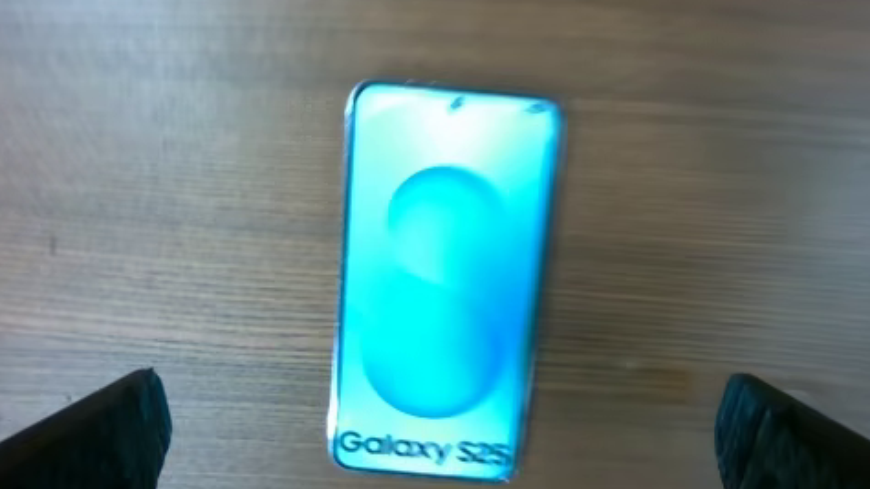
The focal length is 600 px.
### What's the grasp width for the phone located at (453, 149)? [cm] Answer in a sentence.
Measured across, the phone located at (453, 149) comes to 6.9 centimetres.

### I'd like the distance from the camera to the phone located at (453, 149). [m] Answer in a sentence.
The z-distance from the camera to the phone located at (453, 149) is 0.200 metres.

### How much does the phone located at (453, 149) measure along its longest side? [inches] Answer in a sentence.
Judging from the image, the phone located at (453, 149) is about 5.6 inches long.

